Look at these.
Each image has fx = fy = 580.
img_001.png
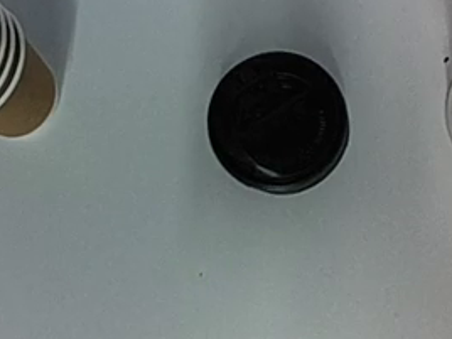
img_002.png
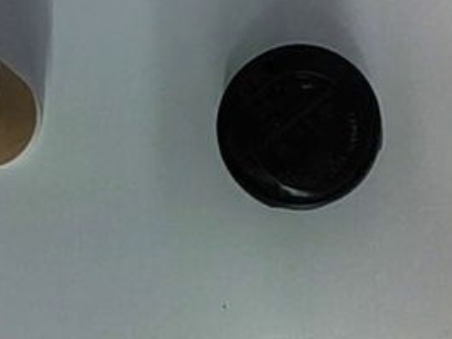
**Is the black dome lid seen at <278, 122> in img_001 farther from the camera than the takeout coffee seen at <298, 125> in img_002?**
Yes.

